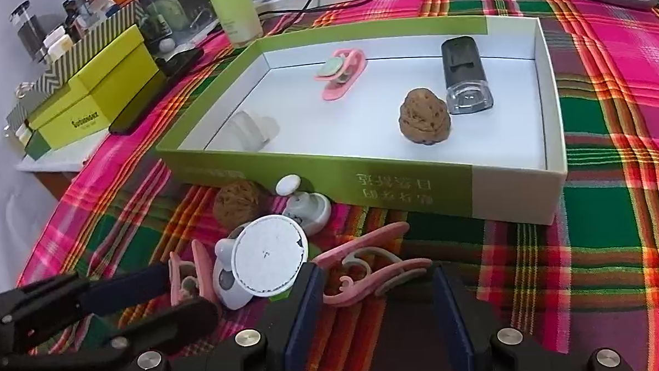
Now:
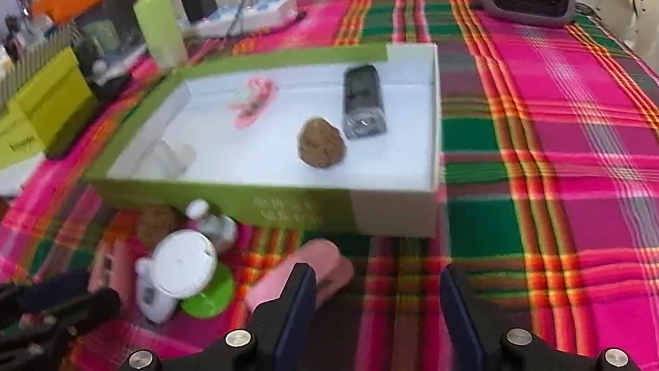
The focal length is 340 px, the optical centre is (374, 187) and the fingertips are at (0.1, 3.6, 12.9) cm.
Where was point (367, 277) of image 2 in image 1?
[481, 267]
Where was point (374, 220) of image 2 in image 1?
[492, 202]
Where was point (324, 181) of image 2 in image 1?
[432, 157]
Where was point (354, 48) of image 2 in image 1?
[448, 20]
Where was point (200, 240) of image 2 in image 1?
[291, 229]
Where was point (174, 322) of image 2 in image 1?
[253, 312]
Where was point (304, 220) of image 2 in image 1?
[411, 199]
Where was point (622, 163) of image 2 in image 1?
out of view
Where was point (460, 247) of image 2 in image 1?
[576, 236]
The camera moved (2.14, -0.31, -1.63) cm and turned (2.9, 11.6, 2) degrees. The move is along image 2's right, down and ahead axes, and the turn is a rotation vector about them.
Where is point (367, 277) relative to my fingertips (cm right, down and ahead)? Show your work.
In image 1: (481, 267)
Lens distortion: too large to triangulate
Depth by eye ≈ 15.5 cm
Right of the camera = (x - centre x) * depth / focal length = (367 - 374) * 15.5 / 340 = -0.3 cm
Down from the camera = (y - centre y) * depth / focal length = (277 - 187) * 15.5 / 340 = 4.1 cm
From the fingertips = (right, down, depth) - fingertips = (-0.3, 4.1, 15.5) - (0.1, 3.6, 12.9) = (-0.4, 0.5, 2.6) cm
Between the fingers? no
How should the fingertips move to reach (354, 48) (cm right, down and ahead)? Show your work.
In image 1: (448, 20)
Lens distortion: too large to triangulate
Depth by eye ≈ 24.4 cm
Right of the camera ≈ -1.6 cm
Down from the camera ≈ -10.5 cm
From the fingertips = (right, down, depth) - fingertips = (-1.6, -10.5, 24.4) - (0.1, 3.6, 12.9) = (-1.7, -14.1, 11.5) cm
Between the fingers? no
